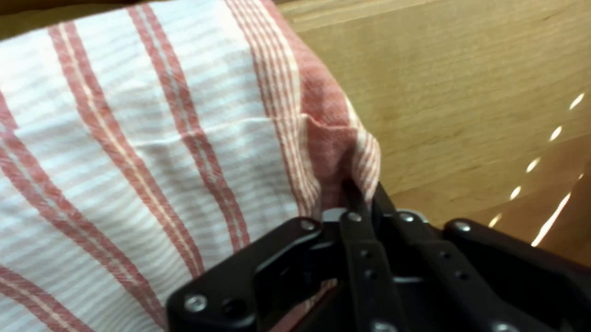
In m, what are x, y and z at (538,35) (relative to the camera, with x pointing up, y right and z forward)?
(0.090, 0.163, 0.230)

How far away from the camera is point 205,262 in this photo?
0.175 metres

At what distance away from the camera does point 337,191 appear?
15.8cm

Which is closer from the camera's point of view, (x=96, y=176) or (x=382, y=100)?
(x=96, y=176)

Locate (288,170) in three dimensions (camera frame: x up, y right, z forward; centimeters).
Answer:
(-0.1, -0.5, 15.8)

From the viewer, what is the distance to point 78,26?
5.22 inches

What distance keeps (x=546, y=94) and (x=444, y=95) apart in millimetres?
89

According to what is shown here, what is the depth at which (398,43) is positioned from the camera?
0.679ft

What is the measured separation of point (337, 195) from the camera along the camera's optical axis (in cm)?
15.8

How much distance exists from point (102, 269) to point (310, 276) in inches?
3.87

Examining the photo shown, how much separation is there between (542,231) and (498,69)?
0.186 metres

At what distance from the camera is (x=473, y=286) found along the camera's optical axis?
0.084m

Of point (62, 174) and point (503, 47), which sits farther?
point (503, 47)

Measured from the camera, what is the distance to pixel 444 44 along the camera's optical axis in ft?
0.706

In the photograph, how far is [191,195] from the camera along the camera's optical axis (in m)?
0.155

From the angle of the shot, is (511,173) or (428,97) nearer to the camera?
(428,97)

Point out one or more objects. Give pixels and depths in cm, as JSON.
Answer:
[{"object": "cloth", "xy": [152, 138], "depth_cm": 14.1}]
